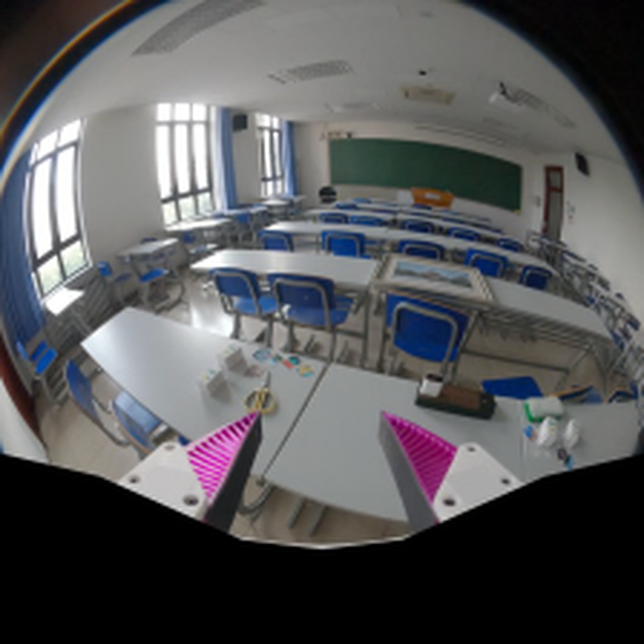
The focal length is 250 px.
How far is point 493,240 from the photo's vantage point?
229.5 cm

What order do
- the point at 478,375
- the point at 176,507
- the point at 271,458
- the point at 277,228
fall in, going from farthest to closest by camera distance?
the point at 277,228
the point at 478,375
the point at 271,458
the point at 176,507

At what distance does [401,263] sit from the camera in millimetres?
1400

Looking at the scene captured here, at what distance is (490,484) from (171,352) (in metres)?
0.97

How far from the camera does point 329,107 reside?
13.344ft

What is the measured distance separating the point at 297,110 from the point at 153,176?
144.67 inches

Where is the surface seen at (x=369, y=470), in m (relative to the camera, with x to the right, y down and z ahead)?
(0.099, 0.313, 0.456)

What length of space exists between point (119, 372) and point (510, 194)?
793.0cm

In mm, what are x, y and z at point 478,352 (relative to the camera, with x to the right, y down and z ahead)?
(1085, 216, 1498)

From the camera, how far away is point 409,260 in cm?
144.7

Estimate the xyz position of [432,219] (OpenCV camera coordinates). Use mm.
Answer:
(1381, -1266, 2760)

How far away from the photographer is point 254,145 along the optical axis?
447.4 centimetres

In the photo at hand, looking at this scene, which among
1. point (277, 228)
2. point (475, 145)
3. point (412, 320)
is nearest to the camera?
point (412, 320)

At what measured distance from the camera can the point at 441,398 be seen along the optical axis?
56.9cm

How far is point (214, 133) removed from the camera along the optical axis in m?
3.45

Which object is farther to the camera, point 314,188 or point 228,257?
point 314,188

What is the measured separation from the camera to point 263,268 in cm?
144.8

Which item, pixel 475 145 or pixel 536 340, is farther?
pixel 475 145

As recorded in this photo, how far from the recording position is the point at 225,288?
1.51 metres

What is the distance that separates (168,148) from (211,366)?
4.23 meters

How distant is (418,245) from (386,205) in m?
2.53

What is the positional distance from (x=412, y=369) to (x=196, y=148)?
194.01 inches

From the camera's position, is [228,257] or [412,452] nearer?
[412,452]
